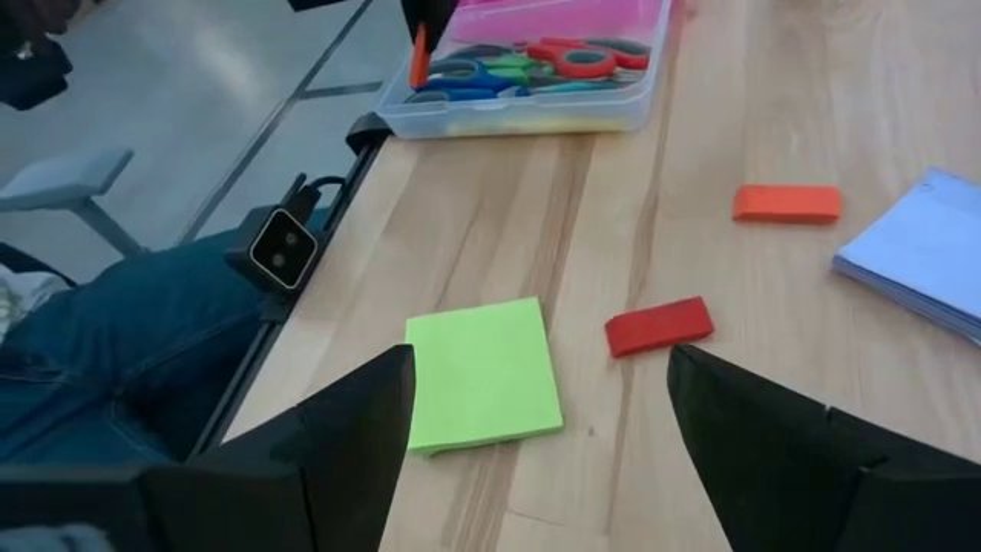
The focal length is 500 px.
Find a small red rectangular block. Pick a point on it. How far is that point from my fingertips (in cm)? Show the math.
Where the fingertips would meet: at (539, 364), depth: about 10.9 cm
Small red rectangular block: at (676, 322), depth: about 24.3 cm
Ahead = object depth - fingertip depth = 24.3 - 10.9 = 13.4 cm
Right of the fingertips: about 8.0 cm
Down from the fingertips: about 0.3 cm
Distance = sqrt(ahead^2 + right^2 + down^2) = sqrt(13.4^2 + 8.0^2 + 0.3^2) = 15.6 cm
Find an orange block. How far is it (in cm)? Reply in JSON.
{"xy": [768, 204], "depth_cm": 26.4}
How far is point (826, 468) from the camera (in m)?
0.062
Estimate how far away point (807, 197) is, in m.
0.259
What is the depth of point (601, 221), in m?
0.301
